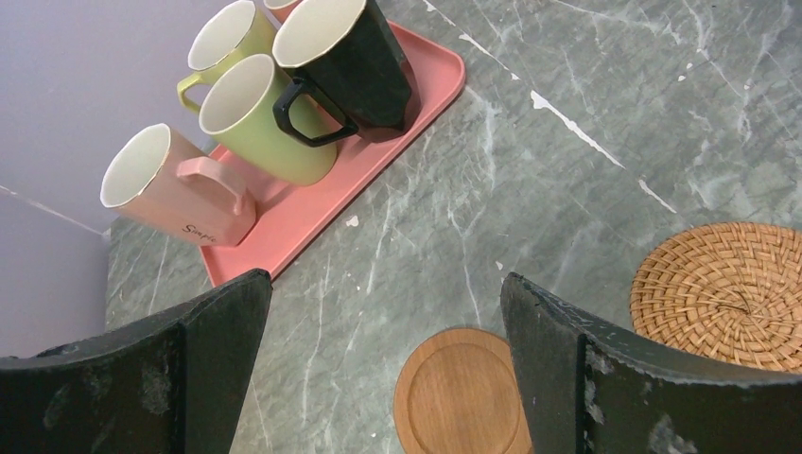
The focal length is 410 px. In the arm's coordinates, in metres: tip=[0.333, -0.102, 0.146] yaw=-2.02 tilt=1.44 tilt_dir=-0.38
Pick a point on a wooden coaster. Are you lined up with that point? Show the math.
Wooden coaster: pixel (458, 410)
Spot straight below the gripper: (485, 355)
Error right in the image: about -0.019 m
Error up in the image: about -0.029 m
Image right, in the arm's axes = (cos(yaw), sin(yaw)) = (cos(-2.02), sin(-2.02)) = (-0.434, -0.901)
Image up, in the arm's axes = (-sin(yaw), cos(yaw)) = (0.901, -0.434)
Move = error right * image right + error up * image up = -0.019 * (-0.434, -0.901) + (-0.029) * (0.901, -0.434) = (-0.018, 0.030) m
Target = tip + move = (0.333, -0.102) + (-0.018, 0.030) = (0.315, -0.072) m
Length of the move = sqrt((-0.018)^2 + 0.030^2) = 0.035 m
Lined up (within 0.02 m)? 0.035 >= 0.02, so no
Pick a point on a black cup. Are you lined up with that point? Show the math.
Black cup: pixel (338, 52)
Spot straight below the gripper: (485, 355)
Error right in the image: about -0.051 m
Error up in the image: about 0.182 m
Image right, in the arm's axes = (cos(yaw), sin(yaw)) = (cos(-2.02), sin(-2.02)) = (-0.434, -0.901)
Image up, in the arm's axes = (-sin(yaw), cos(yaw)) = (0.901, -0.434)
Move = error right * image right + error up * image up = -0.051 * (-0.434, -0.901) + 0.182 * (0.901, -0.434) = (0.186, -0.033) m
Target = tip + move = (0.333, -0.102) + (0.186, -0.033) = (0.519, -0.135) m
Length of the move = sqrt(0.186^2 + (-0.033)^2) = 0.189 m
Lined up (within 0.02 m)? 0.189 >= 0.02, so no
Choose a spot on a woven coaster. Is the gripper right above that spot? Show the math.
Woven coaster: pixel (717, 286)
Spot straight below the gripper: (485, 355)
Error right in the image: about 0.125 m
Error up in the image: about 0.022 m
Image right, in the arm's axes = (cos(yaw), sin(yaw)) = (cos(-2.02), sin(-2.02)) = (-0.434, -0.901)
Image up, in the arm's axes = (-sin(yaw), cos(yaw)) = (0.901, -0.434)
Move = error right * image right + error up * image up = 0.125 * (-0.434, -0.901) + 0.022 * (0.901, -0.434) = (-0.034, -0.122) m
Target = tip + move = (0.333, -0.102) + (-0.034, -0.122) = (0.299, -0.224) m
Length of the move = sqrt((-0.034)^2 + (-0.122)^2) = 0.127 m
Lined up (within 0.02 m)? 0.127 >= 0.02, so no
